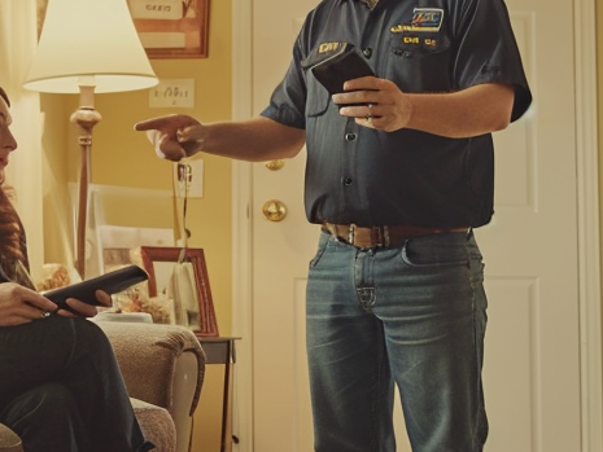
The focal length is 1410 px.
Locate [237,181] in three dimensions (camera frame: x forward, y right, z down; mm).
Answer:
(4348, -198, -136)

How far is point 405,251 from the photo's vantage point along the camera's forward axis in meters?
2.39

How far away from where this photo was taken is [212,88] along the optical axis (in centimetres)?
438

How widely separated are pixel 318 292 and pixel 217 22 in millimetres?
2026

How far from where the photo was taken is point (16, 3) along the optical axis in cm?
390

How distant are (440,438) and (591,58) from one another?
224cm

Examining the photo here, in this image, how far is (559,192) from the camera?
432 cm

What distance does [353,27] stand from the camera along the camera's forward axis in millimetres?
2612

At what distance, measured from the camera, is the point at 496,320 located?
4.30 metres

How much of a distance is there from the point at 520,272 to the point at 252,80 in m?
1.00

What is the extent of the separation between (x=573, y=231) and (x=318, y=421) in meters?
1.97

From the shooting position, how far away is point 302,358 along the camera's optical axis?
4269 millimetres

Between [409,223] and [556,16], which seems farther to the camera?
[556,16]

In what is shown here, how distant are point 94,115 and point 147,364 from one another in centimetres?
111

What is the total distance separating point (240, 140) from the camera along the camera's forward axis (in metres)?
2.67

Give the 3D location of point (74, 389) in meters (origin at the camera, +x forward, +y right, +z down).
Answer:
(2.28, -0.37, 0.27)

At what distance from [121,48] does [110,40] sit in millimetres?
35

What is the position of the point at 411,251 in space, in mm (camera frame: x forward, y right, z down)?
(2392, 181, 43)

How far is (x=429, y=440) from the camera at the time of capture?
237 cm
